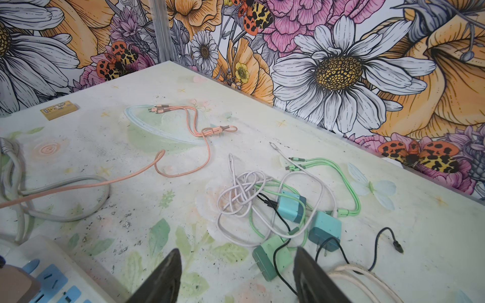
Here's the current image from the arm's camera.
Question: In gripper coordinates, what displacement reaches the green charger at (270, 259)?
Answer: right 4.8 centimetres, down 13.3 centimetres and forward 9.0 centimetres

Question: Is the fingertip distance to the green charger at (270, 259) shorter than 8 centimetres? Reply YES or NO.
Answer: NO

